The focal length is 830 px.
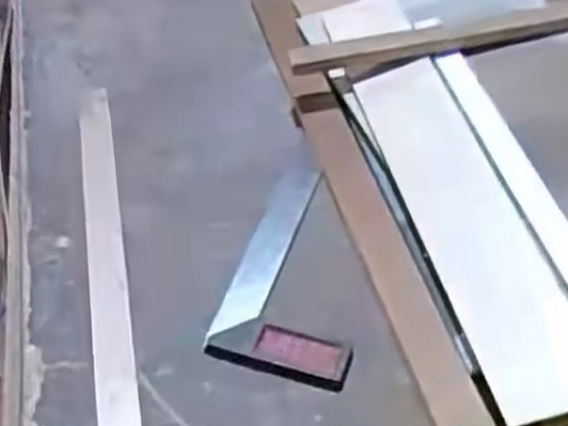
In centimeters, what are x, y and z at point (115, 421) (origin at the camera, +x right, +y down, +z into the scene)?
(-14.2, 17.6, 68.0)

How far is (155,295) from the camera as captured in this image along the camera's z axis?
0.80 meters

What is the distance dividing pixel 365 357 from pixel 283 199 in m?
0.20

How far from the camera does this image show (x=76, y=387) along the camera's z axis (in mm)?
708

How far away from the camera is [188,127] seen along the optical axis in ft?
3.50

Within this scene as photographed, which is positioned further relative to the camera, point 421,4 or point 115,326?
point 421,4

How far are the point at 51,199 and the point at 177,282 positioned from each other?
177 millimetres

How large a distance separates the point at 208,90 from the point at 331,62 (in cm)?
20.5

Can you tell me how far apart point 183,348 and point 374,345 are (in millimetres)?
170

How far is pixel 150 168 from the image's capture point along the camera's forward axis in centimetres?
88.7

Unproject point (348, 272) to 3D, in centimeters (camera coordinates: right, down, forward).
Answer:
(5.8, 5.6, 77.2)

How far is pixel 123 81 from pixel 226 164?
314 mm

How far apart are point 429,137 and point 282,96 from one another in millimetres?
185

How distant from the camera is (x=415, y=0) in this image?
106.9 cm

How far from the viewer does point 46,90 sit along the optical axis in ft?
3.67

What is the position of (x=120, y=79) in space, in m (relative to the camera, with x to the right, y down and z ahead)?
(-0.227, -0.184, 1.128)

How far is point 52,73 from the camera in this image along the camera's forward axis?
3.747 ft

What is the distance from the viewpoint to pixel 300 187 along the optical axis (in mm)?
854

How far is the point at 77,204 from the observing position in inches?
33.05

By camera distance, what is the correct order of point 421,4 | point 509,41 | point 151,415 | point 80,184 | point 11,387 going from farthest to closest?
point 421,4, point 509,41, point 80,184, point 11,387, point 151,415

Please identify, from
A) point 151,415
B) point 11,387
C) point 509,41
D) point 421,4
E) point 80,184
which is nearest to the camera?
point 151,415

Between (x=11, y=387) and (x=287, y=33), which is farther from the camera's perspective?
(x=287, y=33)
